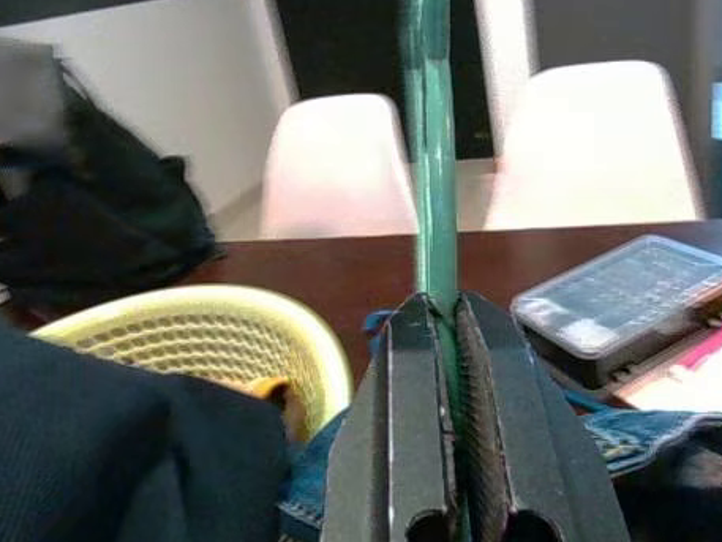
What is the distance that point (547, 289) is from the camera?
0.549m

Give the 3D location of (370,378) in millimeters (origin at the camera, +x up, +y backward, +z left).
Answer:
(-14, -85, -1)

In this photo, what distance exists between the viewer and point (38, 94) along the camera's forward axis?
61.7 cm

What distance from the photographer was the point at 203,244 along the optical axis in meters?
0.840

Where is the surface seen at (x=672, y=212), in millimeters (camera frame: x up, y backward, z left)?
(90, -954, -478)

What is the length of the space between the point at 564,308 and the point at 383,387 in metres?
0.467

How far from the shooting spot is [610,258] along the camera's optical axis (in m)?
0.576

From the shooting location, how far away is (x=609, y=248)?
0.634m

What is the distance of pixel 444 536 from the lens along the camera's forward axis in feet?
0.224

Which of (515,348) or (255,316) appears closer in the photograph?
(515,348)

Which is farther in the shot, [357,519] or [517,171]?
[517,171]

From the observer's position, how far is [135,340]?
0.468 m

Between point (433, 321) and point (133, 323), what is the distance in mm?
407

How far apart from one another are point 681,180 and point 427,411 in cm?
103.2

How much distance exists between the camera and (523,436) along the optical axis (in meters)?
0.073

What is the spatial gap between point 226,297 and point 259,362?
0.173ft

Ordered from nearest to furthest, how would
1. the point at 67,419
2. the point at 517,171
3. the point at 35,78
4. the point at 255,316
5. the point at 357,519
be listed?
the point at 357,519, the point at 67,419, the point at 255,316, the point at 35,78, the point at 517,171

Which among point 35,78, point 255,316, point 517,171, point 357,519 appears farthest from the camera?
point 517,171

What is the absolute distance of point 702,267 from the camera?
1.704 feet

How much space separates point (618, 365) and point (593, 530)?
0.448m

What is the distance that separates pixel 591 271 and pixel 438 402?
1.708 ft

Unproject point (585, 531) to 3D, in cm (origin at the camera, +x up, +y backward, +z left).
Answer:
(-2.6, -6.5, -2.3)

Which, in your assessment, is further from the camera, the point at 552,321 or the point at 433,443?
the point at 552,321
